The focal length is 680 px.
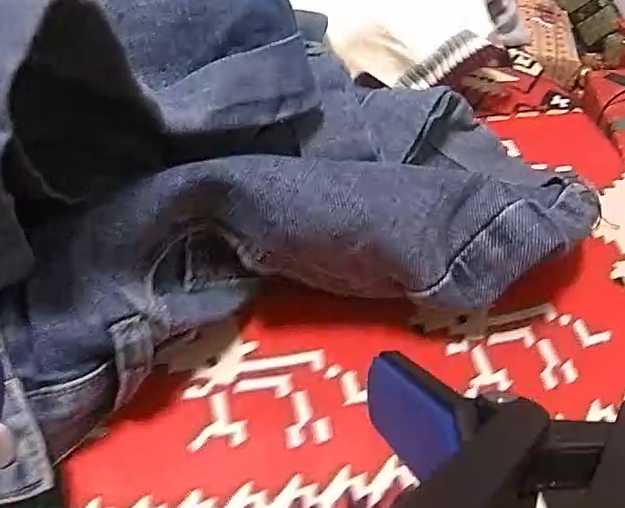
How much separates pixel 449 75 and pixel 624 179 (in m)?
0.128

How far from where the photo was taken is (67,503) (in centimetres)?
23.7

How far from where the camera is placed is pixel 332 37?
38.5 cm

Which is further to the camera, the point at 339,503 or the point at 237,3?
the point at 237,3

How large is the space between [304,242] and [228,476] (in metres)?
0.096

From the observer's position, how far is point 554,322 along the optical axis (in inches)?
12.22

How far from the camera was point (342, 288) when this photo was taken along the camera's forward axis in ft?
0.966

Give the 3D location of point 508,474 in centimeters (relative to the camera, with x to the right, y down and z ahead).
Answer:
(2.5, 2.7, 7.8)

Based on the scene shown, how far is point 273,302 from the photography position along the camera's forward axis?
315 mm

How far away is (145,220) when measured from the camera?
244mm

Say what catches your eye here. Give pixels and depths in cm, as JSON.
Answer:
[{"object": "red patterned cloth", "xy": [324, 355], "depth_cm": 29.6}]

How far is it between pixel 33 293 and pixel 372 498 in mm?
151

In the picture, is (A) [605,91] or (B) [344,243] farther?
(A) [605,91]

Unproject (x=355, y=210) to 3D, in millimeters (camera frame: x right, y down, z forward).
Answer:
(17, -17, 264)

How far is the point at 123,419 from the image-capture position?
0.871ft

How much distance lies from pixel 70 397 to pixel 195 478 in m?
0.058

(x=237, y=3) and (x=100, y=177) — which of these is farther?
(x=237, y=3)

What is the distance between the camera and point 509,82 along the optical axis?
45.3 centimetres
